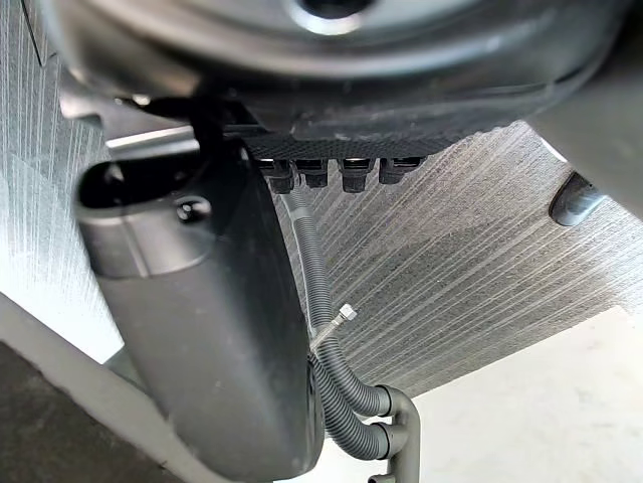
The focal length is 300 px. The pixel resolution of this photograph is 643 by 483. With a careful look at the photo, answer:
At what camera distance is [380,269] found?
763mm

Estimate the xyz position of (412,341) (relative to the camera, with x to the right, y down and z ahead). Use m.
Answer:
(0.242, 0.265, 0.851)

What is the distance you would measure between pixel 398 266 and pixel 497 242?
0.721 feet

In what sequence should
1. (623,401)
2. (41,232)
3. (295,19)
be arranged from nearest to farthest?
(295,19) → (623,401) → (41,232)

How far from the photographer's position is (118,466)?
144mm

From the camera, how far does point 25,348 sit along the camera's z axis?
16.6 centimetres

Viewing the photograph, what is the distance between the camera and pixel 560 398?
1.931 feet

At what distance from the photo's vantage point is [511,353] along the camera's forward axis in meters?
0.763

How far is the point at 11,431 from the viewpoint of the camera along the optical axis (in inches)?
5.09

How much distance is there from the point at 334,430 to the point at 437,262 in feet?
1.427

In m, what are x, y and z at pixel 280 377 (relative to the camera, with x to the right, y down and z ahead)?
(-0.010, 0.029, 0.068)

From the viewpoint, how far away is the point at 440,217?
65.3 centimetres

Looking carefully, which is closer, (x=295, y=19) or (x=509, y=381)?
(x=295, y=19)

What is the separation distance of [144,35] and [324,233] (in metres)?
0.715

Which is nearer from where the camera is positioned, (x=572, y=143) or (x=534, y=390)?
(x=572, y=143)

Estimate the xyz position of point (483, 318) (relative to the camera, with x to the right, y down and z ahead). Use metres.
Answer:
(0.389, 0.176, 0.750)

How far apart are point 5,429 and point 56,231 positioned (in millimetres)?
1186

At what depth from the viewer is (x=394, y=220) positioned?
27.06 inches

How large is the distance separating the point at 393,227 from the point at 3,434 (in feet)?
2.144

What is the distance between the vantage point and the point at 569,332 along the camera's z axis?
66.5 cm

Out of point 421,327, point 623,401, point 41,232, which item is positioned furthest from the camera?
point 41,232

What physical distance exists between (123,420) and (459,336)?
2.607ft

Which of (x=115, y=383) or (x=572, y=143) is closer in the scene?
(x=572, y=143)
